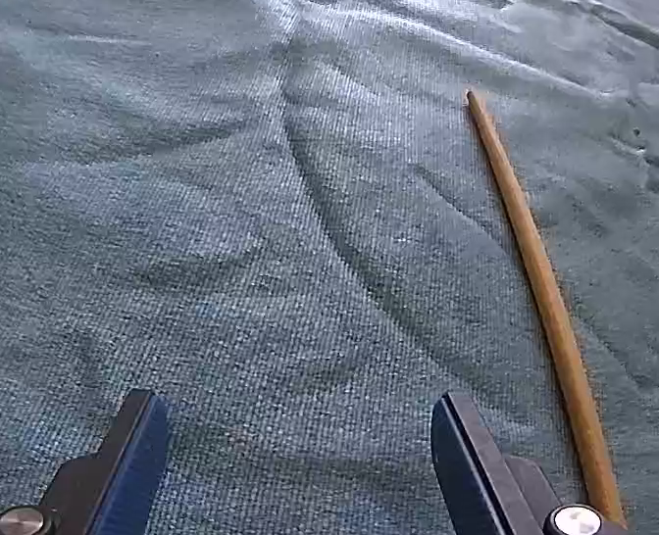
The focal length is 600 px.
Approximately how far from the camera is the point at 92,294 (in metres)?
0.14

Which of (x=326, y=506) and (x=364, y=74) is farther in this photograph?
(x=364, y=74)

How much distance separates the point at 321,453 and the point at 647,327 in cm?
12.1

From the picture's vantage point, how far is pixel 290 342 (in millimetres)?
147

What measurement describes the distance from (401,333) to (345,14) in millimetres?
161

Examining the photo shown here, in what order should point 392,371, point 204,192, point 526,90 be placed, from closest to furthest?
point 392,371 → point 204,192 → point 526,90

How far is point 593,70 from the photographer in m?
0.29

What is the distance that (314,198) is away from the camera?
0.582 ft

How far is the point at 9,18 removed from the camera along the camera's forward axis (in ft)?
0.65

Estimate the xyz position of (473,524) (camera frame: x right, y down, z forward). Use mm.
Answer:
(24, 42, 90)

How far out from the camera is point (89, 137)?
0.556 feet

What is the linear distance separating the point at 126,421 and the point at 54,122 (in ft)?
0.36

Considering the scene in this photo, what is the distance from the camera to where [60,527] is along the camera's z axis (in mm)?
74

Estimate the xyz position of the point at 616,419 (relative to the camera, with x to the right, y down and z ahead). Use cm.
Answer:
(8.3, 4.4, 15.6)

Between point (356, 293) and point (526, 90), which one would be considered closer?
point (356, 293)

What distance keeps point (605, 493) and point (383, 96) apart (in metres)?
0.16

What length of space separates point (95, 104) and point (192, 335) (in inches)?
3.53

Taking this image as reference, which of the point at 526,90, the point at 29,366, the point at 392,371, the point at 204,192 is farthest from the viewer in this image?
the point at 526,90

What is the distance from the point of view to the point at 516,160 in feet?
0.71

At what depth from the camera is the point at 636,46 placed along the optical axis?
0.33 m

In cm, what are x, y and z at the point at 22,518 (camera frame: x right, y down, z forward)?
(-4.3, 3.6, 7.3)

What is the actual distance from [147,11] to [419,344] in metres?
0.17

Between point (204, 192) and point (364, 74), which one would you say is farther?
point (364, 74)
